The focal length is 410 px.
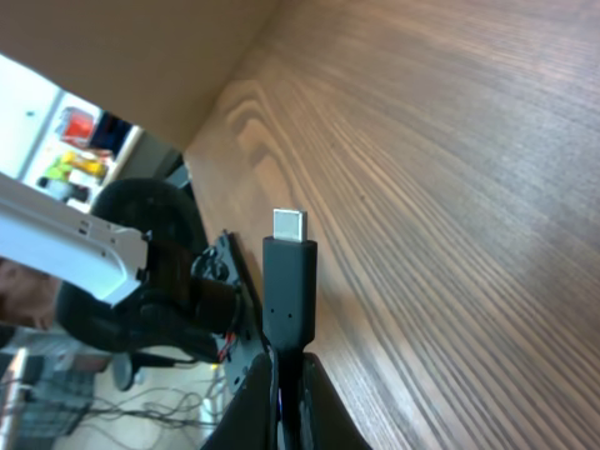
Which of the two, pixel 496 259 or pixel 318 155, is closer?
pixel 496 259

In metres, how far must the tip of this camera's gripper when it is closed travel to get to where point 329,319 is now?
0.323

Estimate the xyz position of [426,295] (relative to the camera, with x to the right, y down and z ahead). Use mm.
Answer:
(105, 58, 339)

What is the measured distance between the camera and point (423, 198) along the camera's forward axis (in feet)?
1.238

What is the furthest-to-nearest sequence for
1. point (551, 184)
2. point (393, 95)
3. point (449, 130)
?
point (393, 95) > point (449, 130) > point (551, 184)

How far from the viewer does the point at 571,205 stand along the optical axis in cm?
28.0

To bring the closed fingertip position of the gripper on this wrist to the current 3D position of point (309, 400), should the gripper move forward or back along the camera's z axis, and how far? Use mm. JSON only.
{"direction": "back", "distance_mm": 25}

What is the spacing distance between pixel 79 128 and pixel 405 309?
2150 millimetres

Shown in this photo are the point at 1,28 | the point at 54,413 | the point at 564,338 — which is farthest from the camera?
the point at 54,413

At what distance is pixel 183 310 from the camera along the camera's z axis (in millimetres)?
425

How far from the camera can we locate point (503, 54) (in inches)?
14.46

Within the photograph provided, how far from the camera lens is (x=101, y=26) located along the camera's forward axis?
75.6 centimetres

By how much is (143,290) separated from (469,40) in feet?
1.324

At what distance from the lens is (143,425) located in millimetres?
2096

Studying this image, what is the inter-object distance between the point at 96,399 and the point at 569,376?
3.190 meters

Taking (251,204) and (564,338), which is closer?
(564,338)

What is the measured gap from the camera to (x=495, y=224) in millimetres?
316

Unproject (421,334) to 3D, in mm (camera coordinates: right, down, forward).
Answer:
(98, 88, 329)

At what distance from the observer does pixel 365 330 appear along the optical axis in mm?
372

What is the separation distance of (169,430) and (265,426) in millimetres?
2146

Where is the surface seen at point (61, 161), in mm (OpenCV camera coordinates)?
(-1251, -332, 2083)

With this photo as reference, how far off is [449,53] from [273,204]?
28.3cm

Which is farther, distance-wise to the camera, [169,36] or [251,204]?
[169,36]

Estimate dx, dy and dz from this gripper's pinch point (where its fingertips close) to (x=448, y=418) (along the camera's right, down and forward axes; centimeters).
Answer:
(10.9, 10.4, 19.7)

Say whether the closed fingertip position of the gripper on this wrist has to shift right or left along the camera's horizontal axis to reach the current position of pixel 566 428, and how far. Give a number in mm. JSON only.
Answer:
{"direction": "right", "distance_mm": 159}

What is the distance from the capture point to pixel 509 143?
331mm
